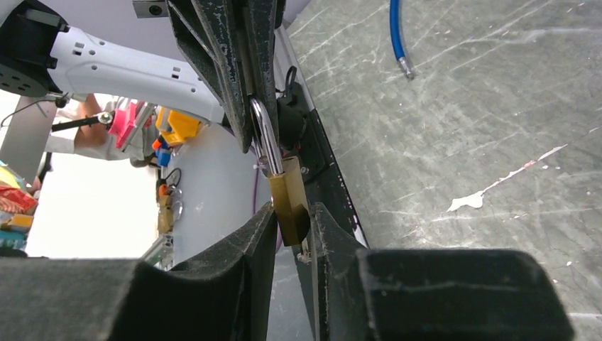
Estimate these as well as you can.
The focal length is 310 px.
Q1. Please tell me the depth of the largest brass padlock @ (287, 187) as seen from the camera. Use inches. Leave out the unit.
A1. 5

